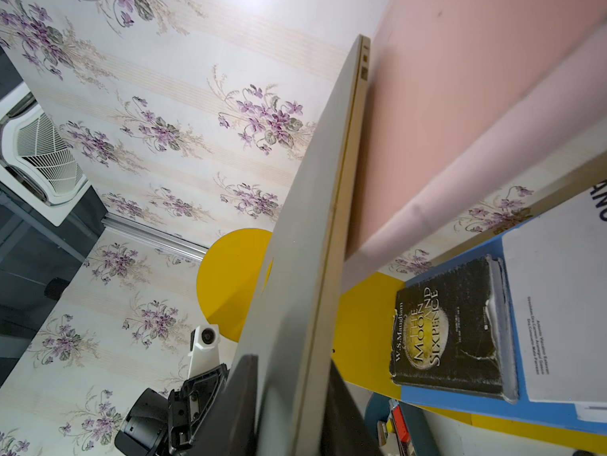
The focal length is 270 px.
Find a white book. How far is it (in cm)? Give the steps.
Position in the image: (582, 256)
Edges: (581, 193), (581, 401)
Size in pixels = 401 - 193 = 208 px
True size ≈ 15.7 cm
Depth = focal length * true size / size in pixels = 270 * 15.7 / 208 = 20.4 cm
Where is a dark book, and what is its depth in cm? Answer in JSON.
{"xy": [452, 337], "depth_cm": 35.9}
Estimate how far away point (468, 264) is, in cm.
36.4
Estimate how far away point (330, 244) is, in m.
0.08
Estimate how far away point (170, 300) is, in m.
0.79
